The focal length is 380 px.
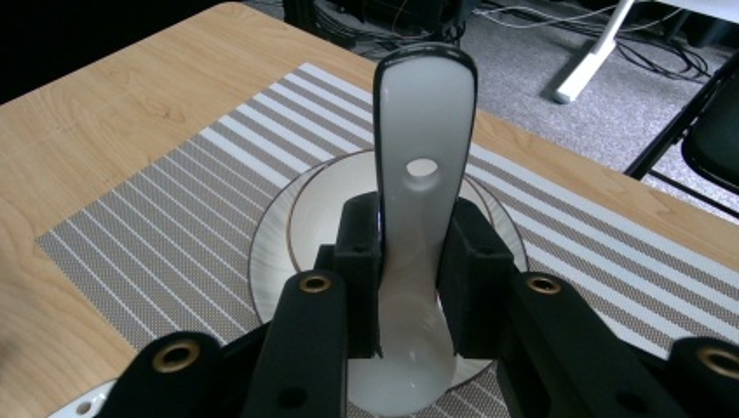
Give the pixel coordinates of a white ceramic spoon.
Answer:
(424, 175)

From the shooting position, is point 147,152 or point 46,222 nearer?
point 46,222

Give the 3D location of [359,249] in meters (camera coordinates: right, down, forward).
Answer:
(-0.002, 0.008, 0.076)

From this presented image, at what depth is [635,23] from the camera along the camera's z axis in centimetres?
162.0

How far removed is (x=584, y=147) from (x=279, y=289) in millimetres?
1254

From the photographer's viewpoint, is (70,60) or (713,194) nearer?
(70,60)

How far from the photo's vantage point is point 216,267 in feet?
0.90

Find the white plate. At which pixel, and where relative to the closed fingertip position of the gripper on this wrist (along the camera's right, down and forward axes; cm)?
(277, 239), offset (-7.2, 1.5, 15.3)

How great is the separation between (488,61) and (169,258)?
1.50 metres

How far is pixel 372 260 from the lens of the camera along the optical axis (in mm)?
74

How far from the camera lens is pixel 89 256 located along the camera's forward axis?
278mm

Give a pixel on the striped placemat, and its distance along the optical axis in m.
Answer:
(175, 216), 0.301 m

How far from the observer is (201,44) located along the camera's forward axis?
451 mm

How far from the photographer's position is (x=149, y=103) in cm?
38.4

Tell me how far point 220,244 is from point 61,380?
122mm

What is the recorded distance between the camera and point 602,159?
118.3 cm

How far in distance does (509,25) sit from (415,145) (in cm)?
188.0

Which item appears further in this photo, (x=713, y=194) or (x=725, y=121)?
(x=713, y=194)

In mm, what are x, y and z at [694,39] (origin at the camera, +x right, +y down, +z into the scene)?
(1358, -707, 1571)

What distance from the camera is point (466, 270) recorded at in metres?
0.07
